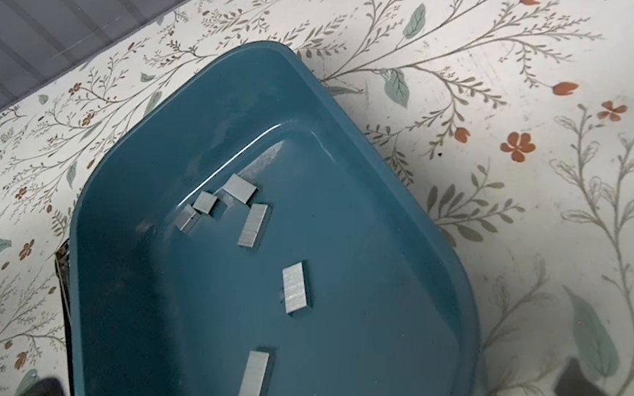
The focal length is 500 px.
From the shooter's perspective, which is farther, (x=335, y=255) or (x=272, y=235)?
(x=272, y=235)

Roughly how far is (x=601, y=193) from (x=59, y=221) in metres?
0.404

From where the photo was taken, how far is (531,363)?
0.690ft

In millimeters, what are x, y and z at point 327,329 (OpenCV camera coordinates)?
(5, 59, 257)

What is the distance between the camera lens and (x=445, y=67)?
0.997ft

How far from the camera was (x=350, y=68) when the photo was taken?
344mm

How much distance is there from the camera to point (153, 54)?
49.8 cm

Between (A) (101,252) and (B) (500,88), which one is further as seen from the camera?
(A) (101,252)

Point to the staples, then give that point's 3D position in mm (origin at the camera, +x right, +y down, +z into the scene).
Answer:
[297,288], at (-11, 43, 272)

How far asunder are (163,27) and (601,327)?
1.556ft

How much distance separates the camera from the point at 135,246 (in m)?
0.328

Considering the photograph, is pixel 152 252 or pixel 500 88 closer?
pixel 500 88

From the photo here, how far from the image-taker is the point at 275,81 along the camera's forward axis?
313 mm

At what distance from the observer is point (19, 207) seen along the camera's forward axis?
0.473m

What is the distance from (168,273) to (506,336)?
8.22 inches

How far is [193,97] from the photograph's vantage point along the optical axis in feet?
1.040

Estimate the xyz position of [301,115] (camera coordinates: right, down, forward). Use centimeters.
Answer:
(-1.1, -5.3, 32.6)

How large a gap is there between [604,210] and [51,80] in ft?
2.082
